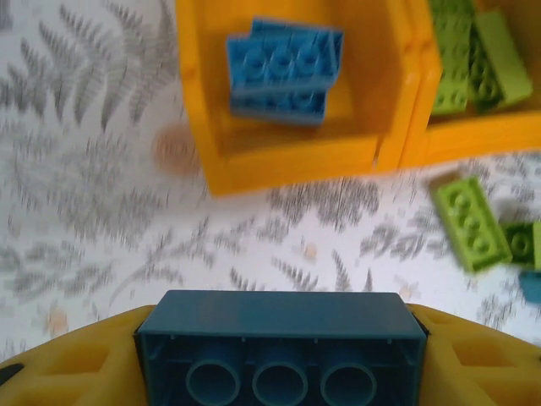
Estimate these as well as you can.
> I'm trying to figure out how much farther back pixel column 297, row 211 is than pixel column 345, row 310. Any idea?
15.6 centimeters
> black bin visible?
nope
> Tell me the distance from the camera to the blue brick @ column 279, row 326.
7.2 centimeters
